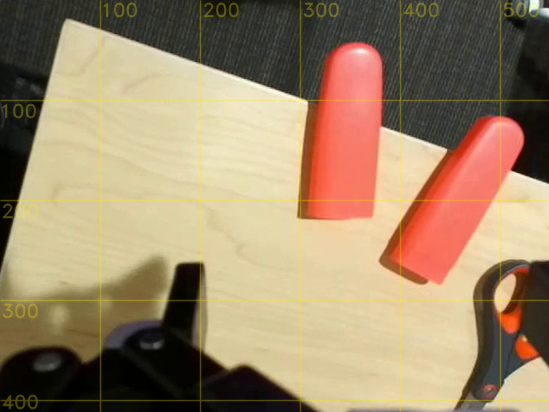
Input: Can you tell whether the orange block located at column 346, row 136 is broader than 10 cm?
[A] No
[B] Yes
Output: [A]
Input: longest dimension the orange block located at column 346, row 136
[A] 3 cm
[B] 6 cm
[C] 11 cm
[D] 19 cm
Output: [C]
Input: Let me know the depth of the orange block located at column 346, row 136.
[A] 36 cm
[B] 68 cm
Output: [A]
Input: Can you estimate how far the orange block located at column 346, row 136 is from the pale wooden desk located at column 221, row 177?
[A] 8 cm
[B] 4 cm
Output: [A]
